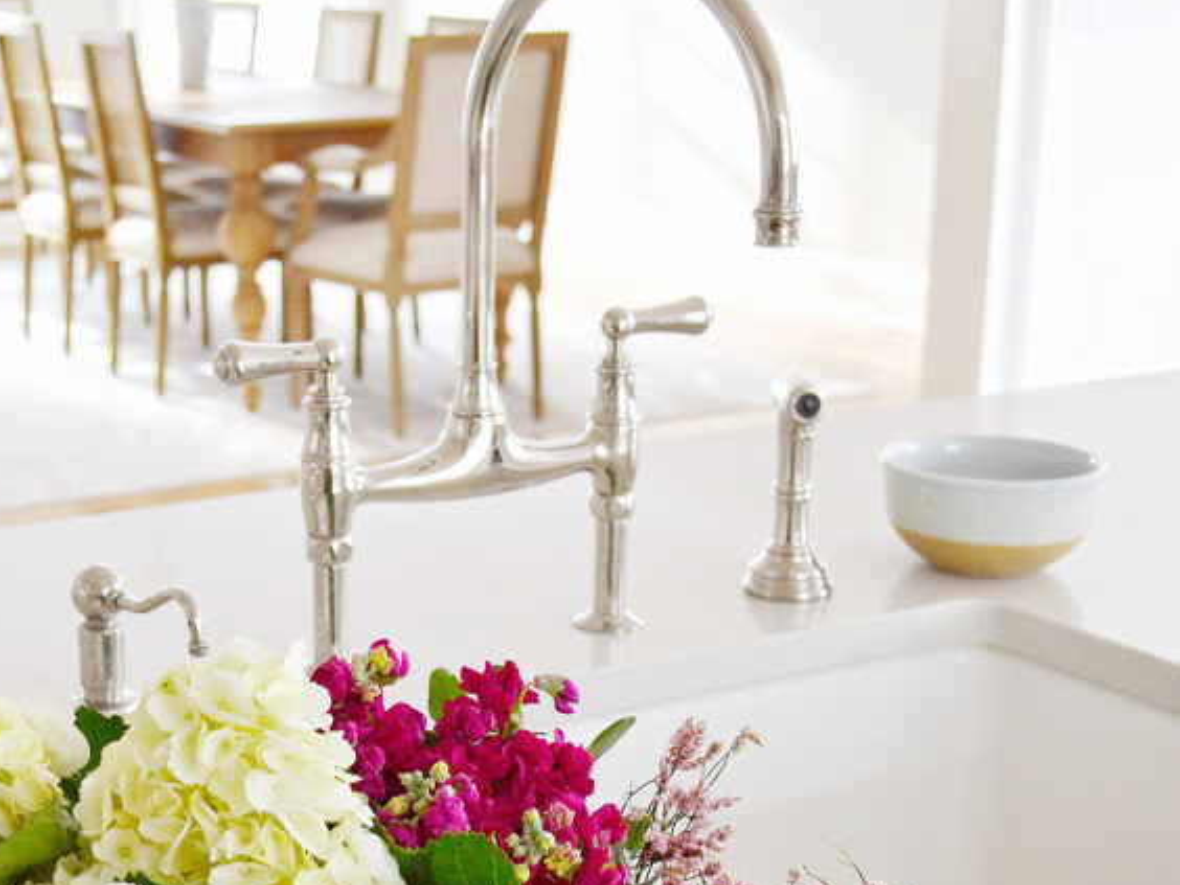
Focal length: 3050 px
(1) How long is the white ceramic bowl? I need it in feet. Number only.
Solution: 0.5
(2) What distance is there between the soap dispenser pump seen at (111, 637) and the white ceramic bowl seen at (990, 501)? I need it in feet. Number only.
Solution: 2.2
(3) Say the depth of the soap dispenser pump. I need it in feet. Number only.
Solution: 5.5
